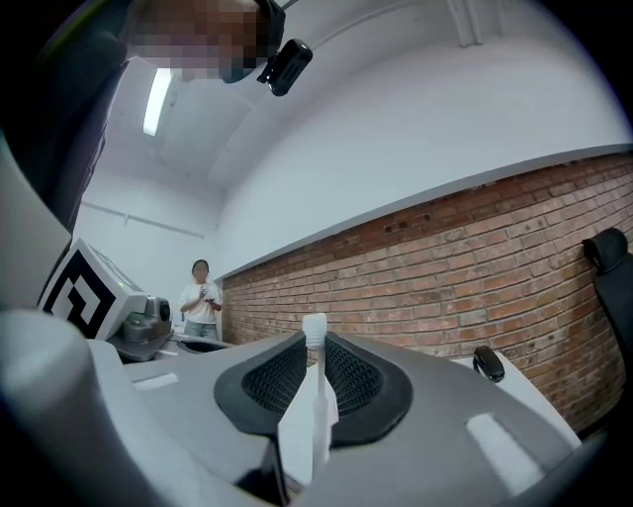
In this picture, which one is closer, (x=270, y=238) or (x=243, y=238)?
(x=270, y=238)

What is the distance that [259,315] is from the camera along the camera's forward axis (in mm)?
1197

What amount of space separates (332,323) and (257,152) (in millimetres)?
2255

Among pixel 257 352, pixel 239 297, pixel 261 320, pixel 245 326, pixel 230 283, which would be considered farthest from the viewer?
pixel 230 283

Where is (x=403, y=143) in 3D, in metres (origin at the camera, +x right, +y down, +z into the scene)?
(0.405, -0.532, 0.556)

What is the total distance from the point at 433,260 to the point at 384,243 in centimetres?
23.5

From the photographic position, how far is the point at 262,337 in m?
1.12

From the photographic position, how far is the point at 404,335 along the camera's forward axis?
1.752 feet

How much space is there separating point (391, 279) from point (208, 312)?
1.64m

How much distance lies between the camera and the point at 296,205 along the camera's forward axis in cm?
94.4

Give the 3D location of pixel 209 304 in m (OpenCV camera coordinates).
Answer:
(-1.119, 0.509, 1.304)

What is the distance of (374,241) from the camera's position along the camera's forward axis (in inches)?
27.95

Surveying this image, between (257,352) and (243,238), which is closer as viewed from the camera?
(257,352)

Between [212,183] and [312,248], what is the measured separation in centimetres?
254.7

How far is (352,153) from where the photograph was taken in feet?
2.40

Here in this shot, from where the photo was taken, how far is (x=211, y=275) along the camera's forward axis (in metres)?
1.89

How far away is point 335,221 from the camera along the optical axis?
71.8cm
